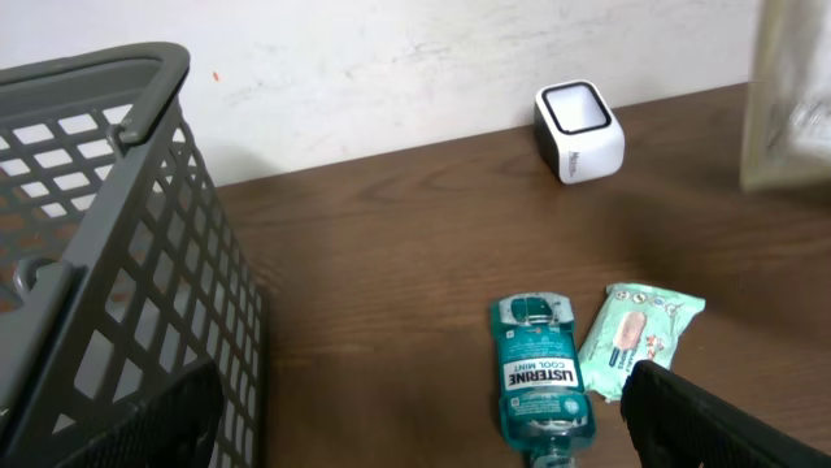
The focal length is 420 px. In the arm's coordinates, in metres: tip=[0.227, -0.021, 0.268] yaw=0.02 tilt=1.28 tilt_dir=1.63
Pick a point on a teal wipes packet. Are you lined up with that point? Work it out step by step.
Teal wipes packet: at (647, 312)
Where the gripper would land if it went straight down: below the image
Offset right in the image ≈ 0.176 m
Offset up in the image ≈ 0.179 m
Image right, in the arm's axes = (cos(yaw), sin(yaw)) = (cos(0.02), sin(0.02)) = (1.000, 0.020)
Image up, in the arm's axes = (-sin(yaw), cos(yaw)) = (-0.020, 1.000)
Move = offset right × image right + offset up × image up = 0.176 × (1.000, 0.020) + 0.179 × (-0.020, 1.000) = (0.172, 0.183) m
Target = tip + move = (0.227, -0.021) + (0.172, 0.183) = (0.399, 0.162) m
Distance to move = √(0.172² + 0.183²) = 0.251 m
Lined up (within 0.02 m)? 0.251 ≥ 0.02, so no
